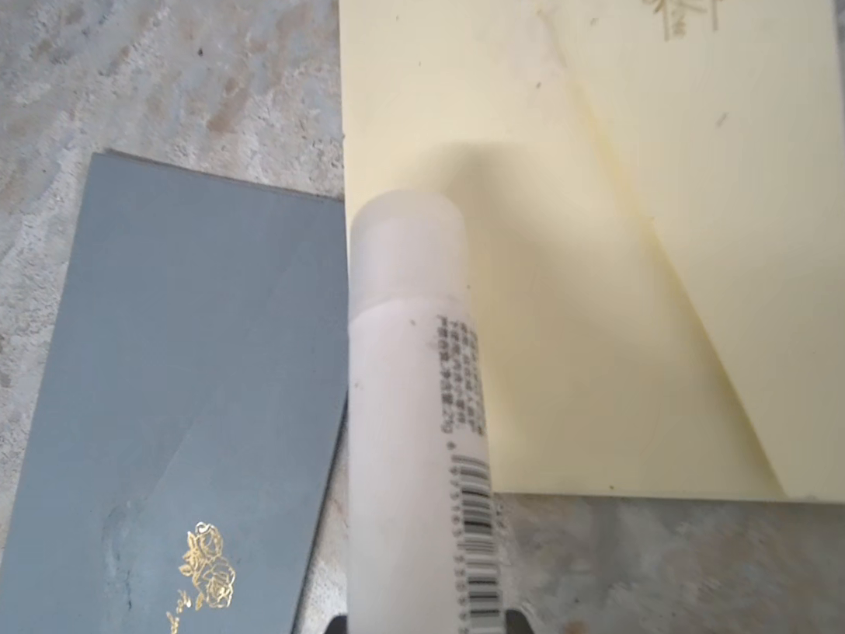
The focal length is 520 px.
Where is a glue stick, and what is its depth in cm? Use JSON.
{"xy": [422, 447], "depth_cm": 8.3}
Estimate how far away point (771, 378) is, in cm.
10.6
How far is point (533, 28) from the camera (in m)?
0.126
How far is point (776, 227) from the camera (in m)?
0.107
